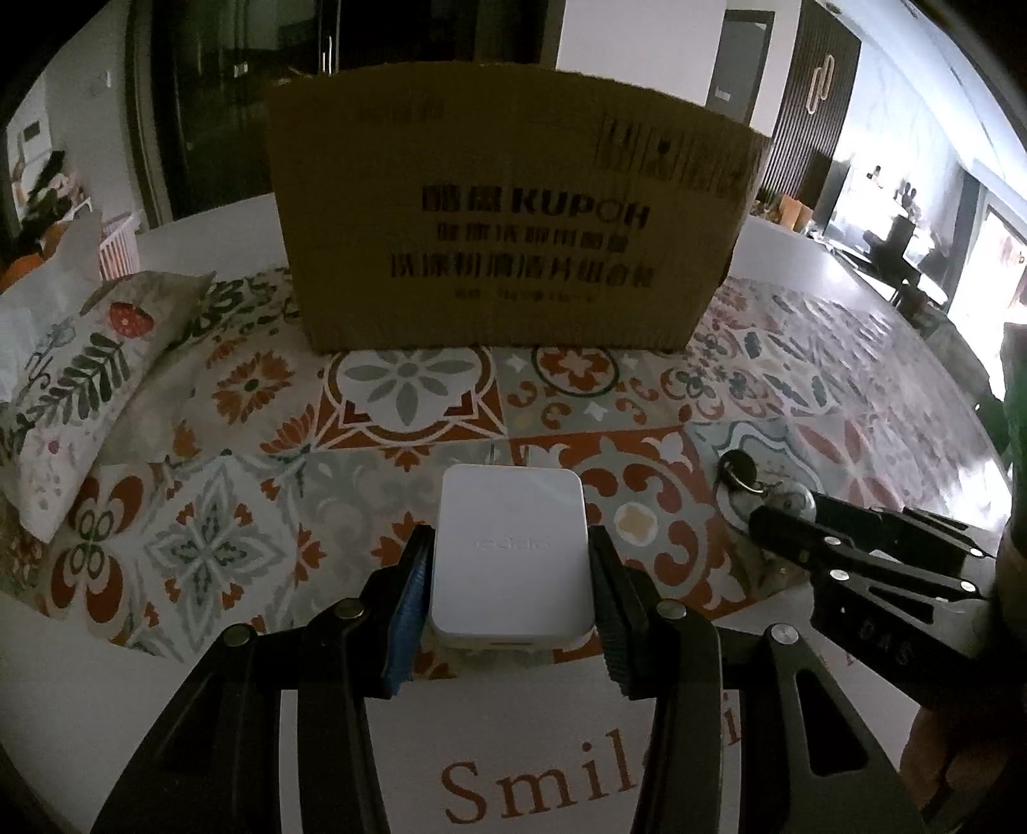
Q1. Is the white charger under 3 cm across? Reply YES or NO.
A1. NO

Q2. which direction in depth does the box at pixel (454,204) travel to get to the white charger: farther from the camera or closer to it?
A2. closer

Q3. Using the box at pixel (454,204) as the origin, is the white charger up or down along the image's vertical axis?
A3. down

